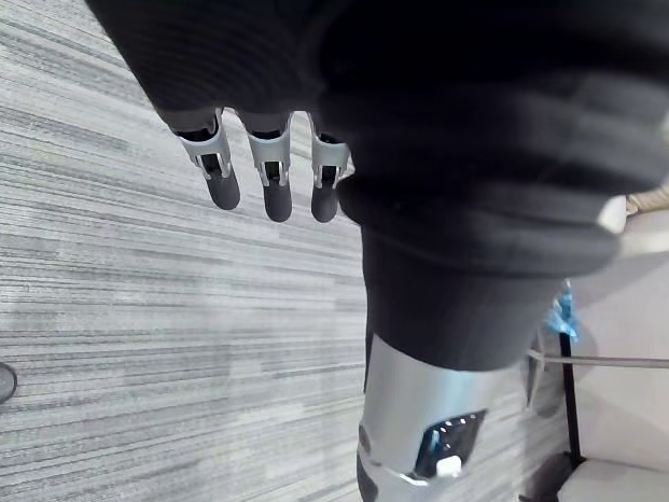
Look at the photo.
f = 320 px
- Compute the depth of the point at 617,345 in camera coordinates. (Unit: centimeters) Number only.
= 172.2
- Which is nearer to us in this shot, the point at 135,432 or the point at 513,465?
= point at 135,432
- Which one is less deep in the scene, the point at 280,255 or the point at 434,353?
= point at 434,353
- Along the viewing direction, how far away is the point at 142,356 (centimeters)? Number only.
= 52.0
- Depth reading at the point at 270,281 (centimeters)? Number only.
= 69.6
